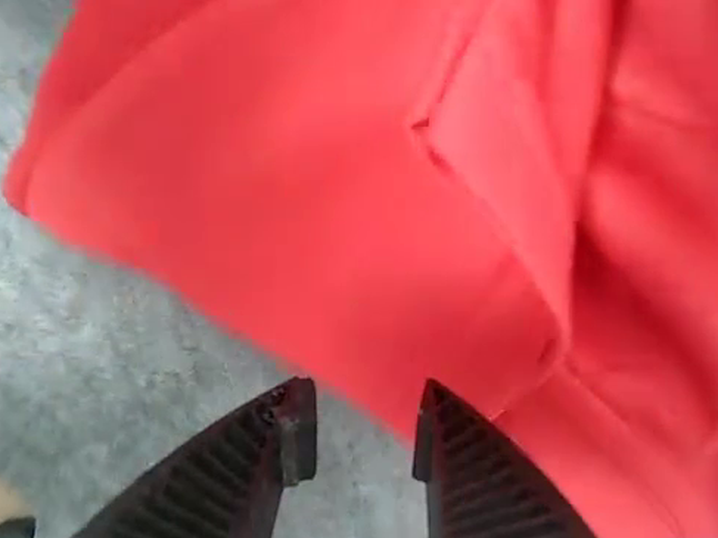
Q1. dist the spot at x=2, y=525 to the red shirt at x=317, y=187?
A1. 131 mm

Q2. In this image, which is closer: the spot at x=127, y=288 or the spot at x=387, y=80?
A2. The spot at x=387, y=80

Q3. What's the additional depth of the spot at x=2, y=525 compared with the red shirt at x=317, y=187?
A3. 35 mm

